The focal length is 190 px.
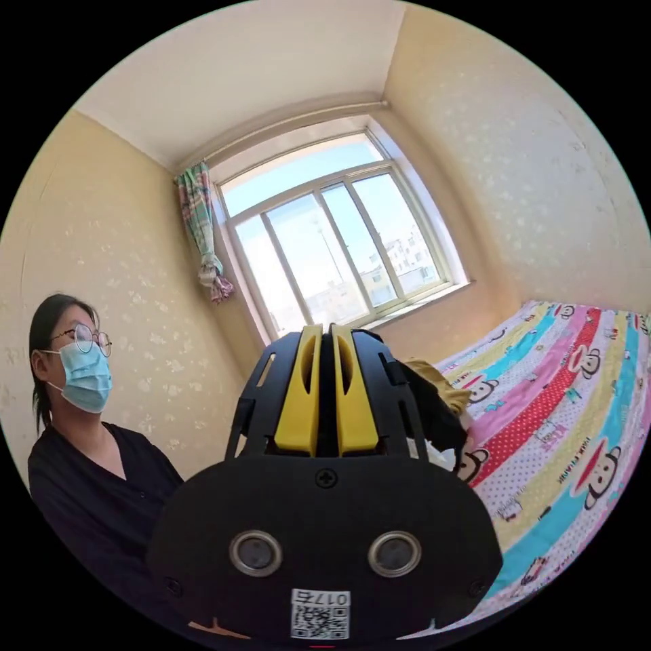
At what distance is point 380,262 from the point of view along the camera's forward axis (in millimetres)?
1569

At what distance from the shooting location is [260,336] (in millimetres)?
1454

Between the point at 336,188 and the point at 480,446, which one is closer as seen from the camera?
the point at 480,446

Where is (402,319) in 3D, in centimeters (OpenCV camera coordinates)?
(57.5, -9.8, 136.4)

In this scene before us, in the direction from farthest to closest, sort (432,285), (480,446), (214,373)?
(432,285) > (214,373) > (480,446)

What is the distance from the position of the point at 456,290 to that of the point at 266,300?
5.171ft

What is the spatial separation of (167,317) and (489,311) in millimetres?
2412

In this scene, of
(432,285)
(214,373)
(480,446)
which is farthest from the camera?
(432,285)

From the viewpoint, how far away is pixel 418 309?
134.6cm

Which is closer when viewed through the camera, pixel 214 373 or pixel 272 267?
pixel 214 373

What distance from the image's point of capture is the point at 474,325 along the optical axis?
131.7cm

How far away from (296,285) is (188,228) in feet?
3.555

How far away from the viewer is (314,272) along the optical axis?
1.579m

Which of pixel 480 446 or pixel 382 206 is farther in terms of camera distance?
pixel 382 206

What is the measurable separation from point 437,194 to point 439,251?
52.2 centimetres

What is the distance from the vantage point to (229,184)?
57.38 inches

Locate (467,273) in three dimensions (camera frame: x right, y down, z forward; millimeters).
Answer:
(1179, -492, 1285)

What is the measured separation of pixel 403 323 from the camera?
1.366m

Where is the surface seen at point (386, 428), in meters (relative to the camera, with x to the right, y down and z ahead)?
(0.022, 0.034, 0.062)

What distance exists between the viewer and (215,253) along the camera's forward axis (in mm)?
1371

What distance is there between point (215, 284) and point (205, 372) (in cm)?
65.9

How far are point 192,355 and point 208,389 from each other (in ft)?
0.804

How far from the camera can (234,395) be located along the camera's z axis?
129.7 cm
